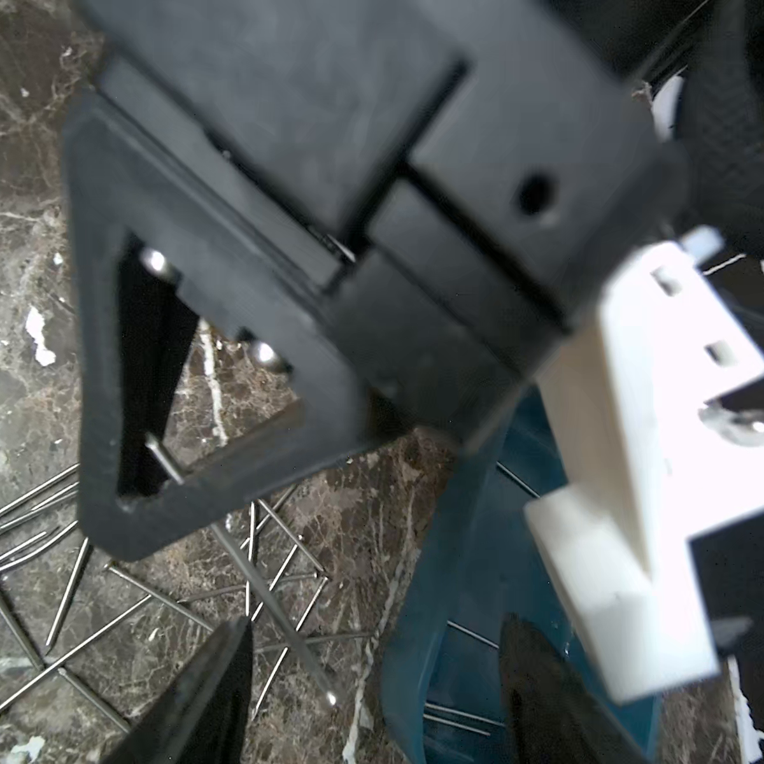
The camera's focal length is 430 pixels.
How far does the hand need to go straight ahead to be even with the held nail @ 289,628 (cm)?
9.6 centimetres or so.
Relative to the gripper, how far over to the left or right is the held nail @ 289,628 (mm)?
About 47 millimetres to the left.
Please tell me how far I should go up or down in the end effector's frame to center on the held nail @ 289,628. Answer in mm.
Move 129 millimetres down.
